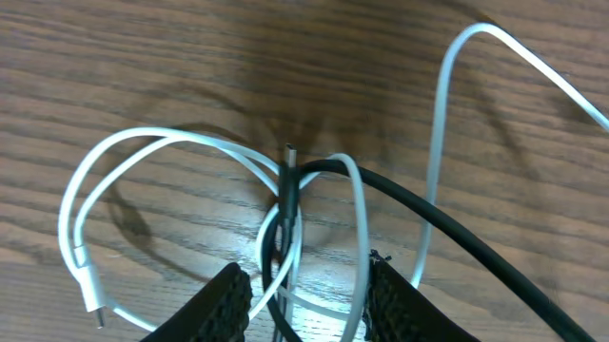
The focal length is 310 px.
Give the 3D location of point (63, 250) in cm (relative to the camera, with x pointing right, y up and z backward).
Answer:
(-11.3, -3.6, -14.2)

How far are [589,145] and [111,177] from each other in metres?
0.21

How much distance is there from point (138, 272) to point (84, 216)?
3.6 cm

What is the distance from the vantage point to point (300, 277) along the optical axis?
146 millimetres

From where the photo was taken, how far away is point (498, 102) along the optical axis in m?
0.13

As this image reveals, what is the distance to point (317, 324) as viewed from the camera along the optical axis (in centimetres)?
15.0

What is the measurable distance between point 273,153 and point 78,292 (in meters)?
0.12

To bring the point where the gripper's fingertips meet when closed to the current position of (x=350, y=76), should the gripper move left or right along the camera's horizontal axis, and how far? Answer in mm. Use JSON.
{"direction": "right", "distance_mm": 19}

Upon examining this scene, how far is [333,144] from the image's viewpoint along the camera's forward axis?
0.13 m

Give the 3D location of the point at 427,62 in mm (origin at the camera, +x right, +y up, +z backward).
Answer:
(50, 46, -128)

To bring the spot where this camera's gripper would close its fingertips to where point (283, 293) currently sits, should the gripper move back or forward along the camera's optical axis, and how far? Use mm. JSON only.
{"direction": "forward", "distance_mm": 48}

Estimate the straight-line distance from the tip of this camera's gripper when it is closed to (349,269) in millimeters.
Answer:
55

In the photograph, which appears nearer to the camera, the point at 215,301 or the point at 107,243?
the point at 215,301

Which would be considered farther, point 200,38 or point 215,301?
point 200,38

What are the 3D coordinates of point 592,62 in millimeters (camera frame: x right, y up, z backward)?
(119, 46, -128)

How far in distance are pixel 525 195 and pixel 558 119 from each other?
0.116ft

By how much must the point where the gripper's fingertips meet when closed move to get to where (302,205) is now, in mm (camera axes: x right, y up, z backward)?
(-1, 18, -44)

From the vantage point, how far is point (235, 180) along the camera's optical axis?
13.8 cm

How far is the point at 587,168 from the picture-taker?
0.14 m

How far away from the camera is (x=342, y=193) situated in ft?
0.45

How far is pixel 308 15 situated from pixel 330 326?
0.14 m

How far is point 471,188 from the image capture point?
13.8 cm

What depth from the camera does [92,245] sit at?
143 mm

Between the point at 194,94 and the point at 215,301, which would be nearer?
the point at 215,301

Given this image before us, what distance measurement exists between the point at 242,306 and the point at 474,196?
0.11 metres
